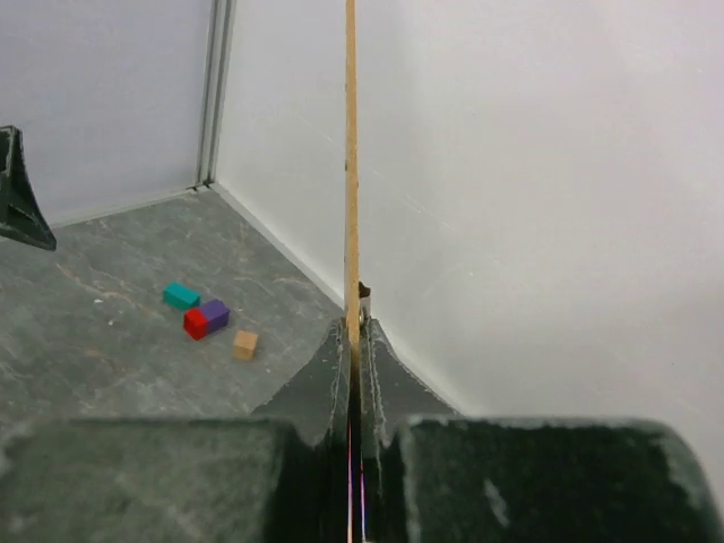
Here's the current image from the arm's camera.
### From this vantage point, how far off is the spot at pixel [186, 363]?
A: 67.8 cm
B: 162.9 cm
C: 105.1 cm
A

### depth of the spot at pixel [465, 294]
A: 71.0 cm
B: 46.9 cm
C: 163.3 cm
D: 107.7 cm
A

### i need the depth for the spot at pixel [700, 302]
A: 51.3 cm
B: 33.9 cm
A

